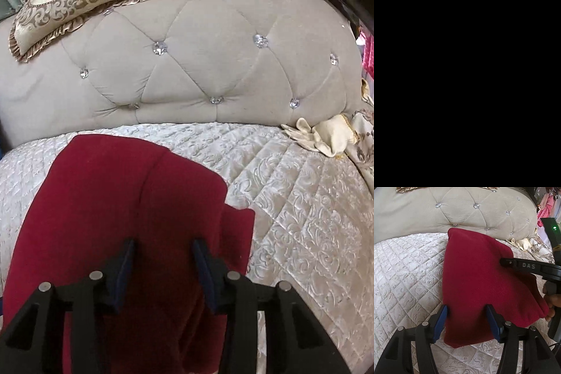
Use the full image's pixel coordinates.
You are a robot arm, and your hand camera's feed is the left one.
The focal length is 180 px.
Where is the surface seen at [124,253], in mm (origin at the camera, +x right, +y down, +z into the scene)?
(-34, 37, 89)

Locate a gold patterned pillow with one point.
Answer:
(45, 20)

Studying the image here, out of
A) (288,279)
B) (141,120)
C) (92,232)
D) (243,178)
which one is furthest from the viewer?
(141,120)

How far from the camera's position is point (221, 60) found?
220 millimetres

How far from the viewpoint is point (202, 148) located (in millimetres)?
253

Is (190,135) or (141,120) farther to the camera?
(141,120)

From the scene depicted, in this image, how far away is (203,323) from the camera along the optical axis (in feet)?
0.299

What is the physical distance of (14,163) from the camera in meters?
0.299

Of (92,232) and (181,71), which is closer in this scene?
(92,232)

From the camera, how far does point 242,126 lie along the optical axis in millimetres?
304

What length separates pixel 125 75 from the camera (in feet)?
0.818

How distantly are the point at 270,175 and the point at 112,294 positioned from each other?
215 millimetres

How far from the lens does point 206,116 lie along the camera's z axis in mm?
315

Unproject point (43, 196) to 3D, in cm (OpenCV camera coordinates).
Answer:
(-13.7, 0.7, 12.8)

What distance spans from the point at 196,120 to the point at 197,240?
0.266 meters

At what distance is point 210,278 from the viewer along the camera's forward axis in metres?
0.075

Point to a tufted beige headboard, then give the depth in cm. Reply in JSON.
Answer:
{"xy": [186, 80], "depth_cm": 24.9}

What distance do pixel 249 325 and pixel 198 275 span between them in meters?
0.055

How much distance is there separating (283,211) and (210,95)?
8.58 inches
